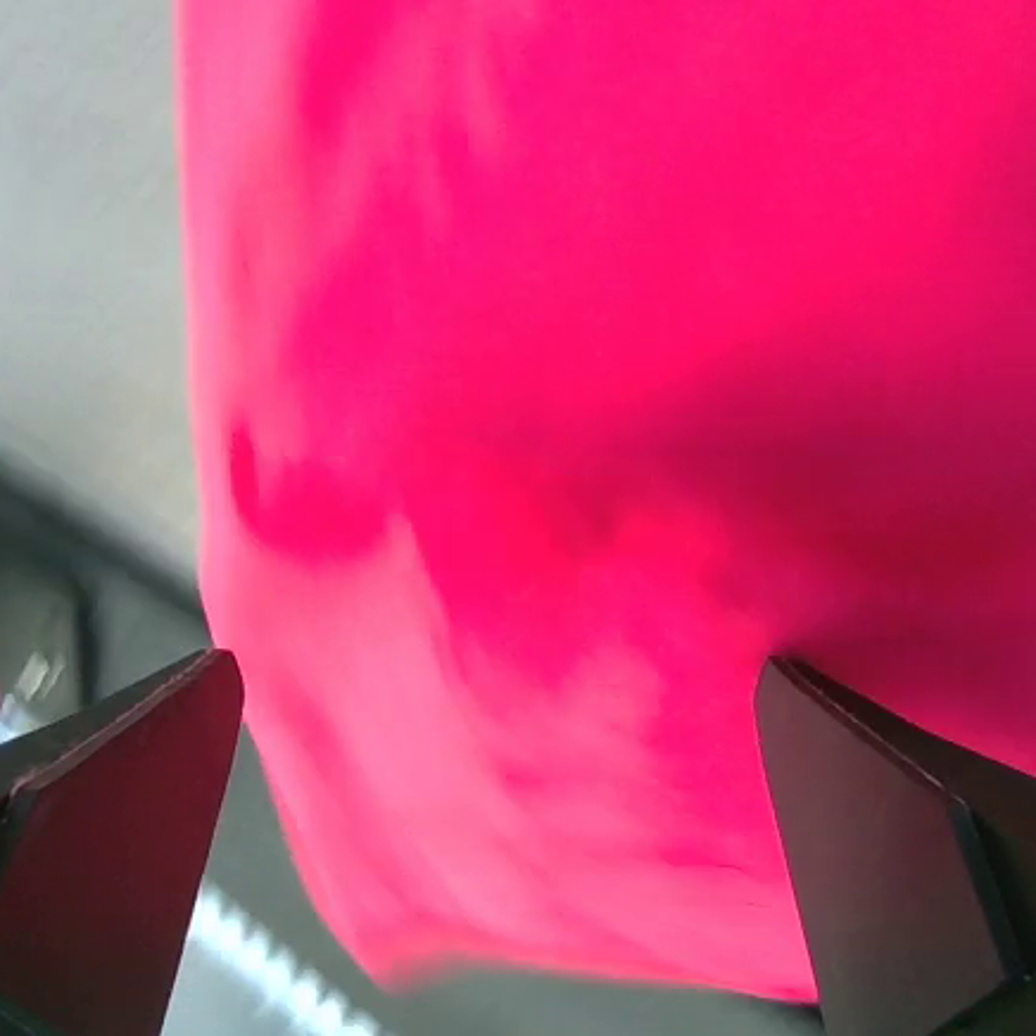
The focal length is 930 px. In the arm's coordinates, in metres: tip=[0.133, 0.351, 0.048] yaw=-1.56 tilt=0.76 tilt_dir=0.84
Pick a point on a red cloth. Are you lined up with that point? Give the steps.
Red cloth: at (697, 357)
Going straight down, the gripper lands at: (568, 629)
Error right in the image ≈ 0.019 m
Error up in the image ≈ 0.049 m
Image right, in the arm's axes = (cos(yaw), sin(yaw)) = (cos(-1.56), sin(-1.56)) = (0.011, -1.000)
Image up, in the arm's axes = (-sin(yaw), cos(yaw)) = (1.000, 0.011)
Move = error right × image right + error up × image up = 0.019 × (0.011, -1.000) + 0.049 × (1.000, 0.011) = (0.049, -0.018) m
Target = tip + move = (0.133, 0.351) + (0.049, -0.018) = (0.182, 0.333) m
Length of the move = √(0.049² + (-0.018)²) = 0.052 m
Lined up (within 0.02 m)? 0.052 ≥ 0.02, so no
